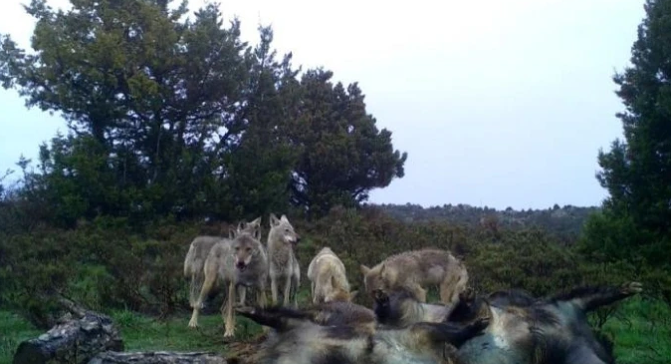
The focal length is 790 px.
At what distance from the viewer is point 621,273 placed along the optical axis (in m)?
16.7

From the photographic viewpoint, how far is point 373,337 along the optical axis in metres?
5.95

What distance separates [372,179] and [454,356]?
106 ft

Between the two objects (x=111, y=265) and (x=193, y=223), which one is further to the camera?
(x=193, y=223)

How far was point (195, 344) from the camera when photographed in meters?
10.4

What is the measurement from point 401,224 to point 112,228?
9775 mm

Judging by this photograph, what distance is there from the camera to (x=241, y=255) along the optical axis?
1200 cm

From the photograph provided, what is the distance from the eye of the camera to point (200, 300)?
12.4 metres

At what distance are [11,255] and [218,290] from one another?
25.5 feet

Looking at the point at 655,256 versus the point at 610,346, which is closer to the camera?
the point at 610,346

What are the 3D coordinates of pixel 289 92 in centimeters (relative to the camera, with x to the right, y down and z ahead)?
(-189, -366, 3216)

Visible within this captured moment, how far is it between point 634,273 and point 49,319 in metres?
12.0

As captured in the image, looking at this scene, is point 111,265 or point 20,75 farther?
point 20,75

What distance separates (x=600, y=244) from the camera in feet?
66.4

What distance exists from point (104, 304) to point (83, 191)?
14.1 meters

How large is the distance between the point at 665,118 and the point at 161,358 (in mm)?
16121

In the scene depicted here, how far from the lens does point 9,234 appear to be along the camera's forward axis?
22313 millimetres

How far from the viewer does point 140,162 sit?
28141mm

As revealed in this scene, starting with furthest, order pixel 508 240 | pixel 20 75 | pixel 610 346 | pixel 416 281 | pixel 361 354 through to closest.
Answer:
pixel 20 75, pixel 508 240, pixel 416 281, pixel 610 346, pixel 361 354

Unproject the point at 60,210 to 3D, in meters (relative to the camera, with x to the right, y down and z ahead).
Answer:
(-9.19, 0.96, 26.30)

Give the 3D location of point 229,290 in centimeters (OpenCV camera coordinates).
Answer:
(-163, 167, 1214)

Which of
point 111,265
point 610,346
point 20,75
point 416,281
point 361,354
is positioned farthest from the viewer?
point 20,75

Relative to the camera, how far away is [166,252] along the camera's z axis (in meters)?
19.7
